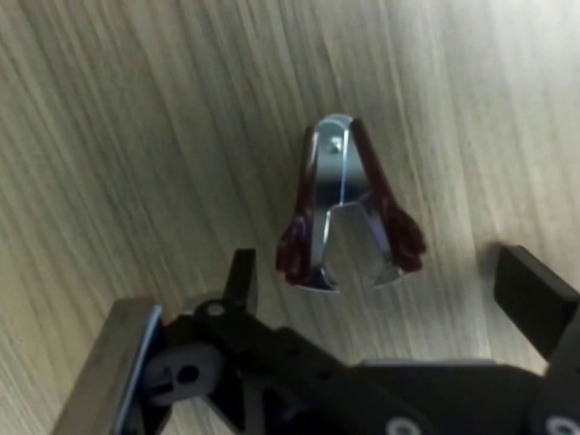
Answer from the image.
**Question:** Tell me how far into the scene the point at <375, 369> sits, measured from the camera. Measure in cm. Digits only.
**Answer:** 9.4

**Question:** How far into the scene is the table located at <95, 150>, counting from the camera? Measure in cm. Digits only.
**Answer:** 17.3

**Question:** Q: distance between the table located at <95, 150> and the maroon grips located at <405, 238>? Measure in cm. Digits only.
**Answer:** 12.1

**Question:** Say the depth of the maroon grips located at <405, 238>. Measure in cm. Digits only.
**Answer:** 13.9

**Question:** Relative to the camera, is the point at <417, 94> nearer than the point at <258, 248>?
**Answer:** yes

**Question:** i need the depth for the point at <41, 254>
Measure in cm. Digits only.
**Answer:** 19.3

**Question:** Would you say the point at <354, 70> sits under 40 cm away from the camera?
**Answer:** yes

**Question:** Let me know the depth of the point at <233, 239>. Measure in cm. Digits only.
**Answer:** 17.9

